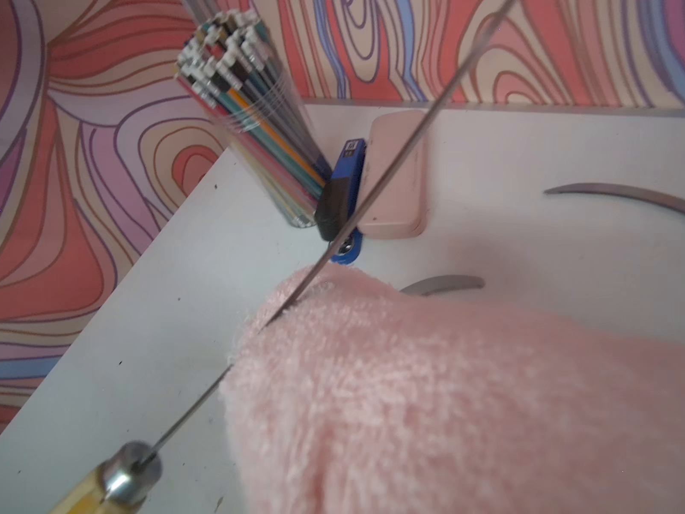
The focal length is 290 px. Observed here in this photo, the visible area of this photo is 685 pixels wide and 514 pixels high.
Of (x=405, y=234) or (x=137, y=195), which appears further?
(x=137, y=195)

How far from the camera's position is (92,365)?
0.375 meters

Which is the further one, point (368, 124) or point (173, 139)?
point (173, 139)

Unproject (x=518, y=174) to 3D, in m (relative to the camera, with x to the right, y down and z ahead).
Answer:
(0.185, -0.081, 0.295)

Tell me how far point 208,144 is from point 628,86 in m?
0.627

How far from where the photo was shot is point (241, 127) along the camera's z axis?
25.4cm

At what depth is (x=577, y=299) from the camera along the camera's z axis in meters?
0.223

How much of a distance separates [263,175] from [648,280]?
34.4 centimetres

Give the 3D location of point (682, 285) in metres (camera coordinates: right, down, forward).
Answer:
(0.251, 0.020, 0.204)

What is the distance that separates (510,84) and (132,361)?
561 millimetres

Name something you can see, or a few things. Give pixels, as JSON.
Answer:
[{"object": "rag", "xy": [444, 401]}]

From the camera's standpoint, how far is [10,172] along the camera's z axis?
0.377m

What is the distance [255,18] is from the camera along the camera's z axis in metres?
0.234

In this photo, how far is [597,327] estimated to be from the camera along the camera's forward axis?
8.27 inches

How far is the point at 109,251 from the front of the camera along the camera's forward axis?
484 mm

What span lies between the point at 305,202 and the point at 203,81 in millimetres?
142

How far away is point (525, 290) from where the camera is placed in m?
0.239

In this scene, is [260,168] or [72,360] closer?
[260,168]
